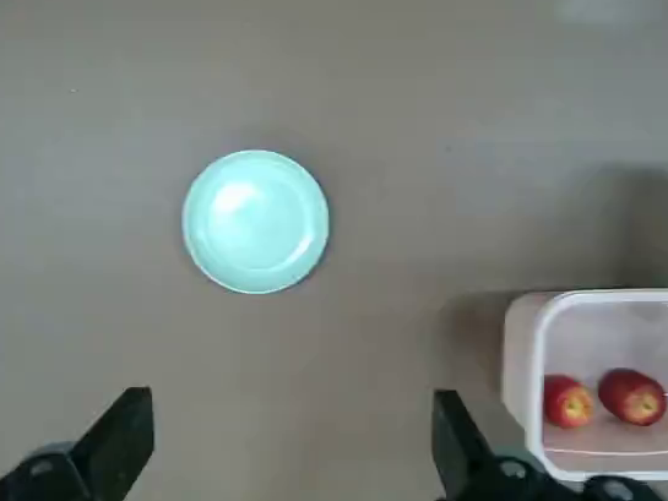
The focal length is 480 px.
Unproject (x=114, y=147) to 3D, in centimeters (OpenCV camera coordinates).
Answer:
(-30.9, -14.5, 65.4)

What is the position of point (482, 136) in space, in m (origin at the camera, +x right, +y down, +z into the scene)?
(0.217, -0.167, 0.698)

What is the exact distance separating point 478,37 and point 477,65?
0.133ft

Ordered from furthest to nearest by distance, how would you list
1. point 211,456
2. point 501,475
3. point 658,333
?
point 658,333, point 211,456, point 501,475

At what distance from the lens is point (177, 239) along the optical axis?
0.671 meters

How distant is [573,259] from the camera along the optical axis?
72.3 centimetres

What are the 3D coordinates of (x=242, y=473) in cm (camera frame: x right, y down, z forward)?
(-13.6, 32.9, 70.0)

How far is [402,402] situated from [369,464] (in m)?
0.107

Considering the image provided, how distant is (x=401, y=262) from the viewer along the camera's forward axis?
0.701 m

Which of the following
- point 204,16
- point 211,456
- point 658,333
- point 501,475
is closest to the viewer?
point 501,475

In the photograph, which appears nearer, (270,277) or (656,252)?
(270,277)

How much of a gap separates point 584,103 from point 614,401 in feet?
1.437

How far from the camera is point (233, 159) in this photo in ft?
2.155

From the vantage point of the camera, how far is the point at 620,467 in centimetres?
60.5

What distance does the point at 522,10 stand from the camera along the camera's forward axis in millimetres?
690

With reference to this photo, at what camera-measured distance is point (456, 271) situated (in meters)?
0.709

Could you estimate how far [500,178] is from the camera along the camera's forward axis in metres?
0.705

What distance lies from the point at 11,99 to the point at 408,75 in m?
0.558

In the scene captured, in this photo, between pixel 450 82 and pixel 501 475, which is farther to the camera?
pixel 450 82

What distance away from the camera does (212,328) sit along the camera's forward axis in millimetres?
683

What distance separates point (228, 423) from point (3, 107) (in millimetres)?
548

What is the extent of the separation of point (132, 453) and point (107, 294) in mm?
606

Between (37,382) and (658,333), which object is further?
(658,333)
